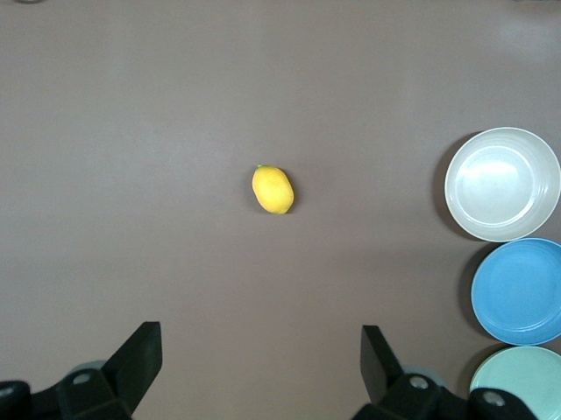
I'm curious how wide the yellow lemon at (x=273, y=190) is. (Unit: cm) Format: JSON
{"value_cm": 6.8}
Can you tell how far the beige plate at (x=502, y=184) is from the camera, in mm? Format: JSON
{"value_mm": 596}
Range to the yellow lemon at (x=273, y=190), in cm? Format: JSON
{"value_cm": 55.6}
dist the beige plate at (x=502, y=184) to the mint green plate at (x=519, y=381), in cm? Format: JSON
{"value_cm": 37.0}
